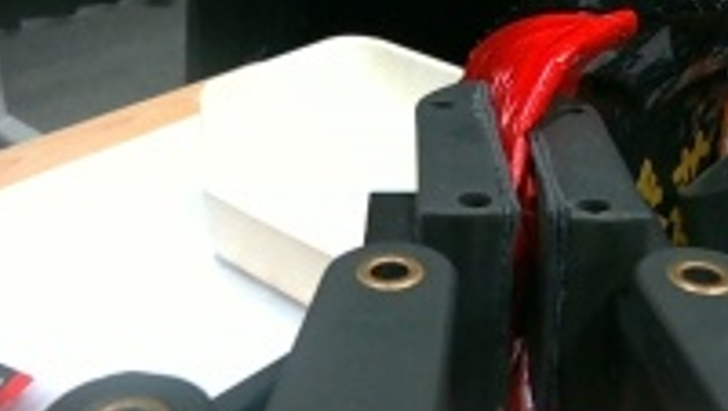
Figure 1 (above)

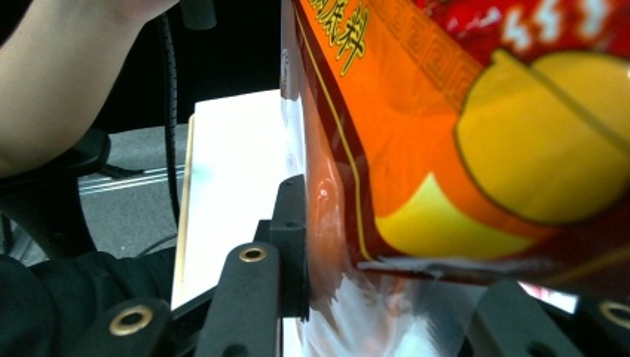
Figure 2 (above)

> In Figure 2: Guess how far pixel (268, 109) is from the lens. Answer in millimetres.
That's 475 millimeters.
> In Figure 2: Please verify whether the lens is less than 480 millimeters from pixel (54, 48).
yes
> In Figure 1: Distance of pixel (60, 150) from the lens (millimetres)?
Looks like 545 millimeters.
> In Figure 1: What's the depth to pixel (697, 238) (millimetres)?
Somewhere near 155 millimeters.
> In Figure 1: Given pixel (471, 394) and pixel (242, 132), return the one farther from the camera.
Farther: pixel (242, 132)
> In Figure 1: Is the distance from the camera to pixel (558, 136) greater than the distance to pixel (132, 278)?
no
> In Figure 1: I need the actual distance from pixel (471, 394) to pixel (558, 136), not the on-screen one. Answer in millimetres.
Somewhere around 34 millimeters.
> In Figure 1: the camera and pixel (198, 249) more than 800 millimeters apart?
no
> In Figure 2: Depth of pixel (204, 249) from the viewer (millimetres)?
Pixel (204, 249) sits about 306 millimeters away.
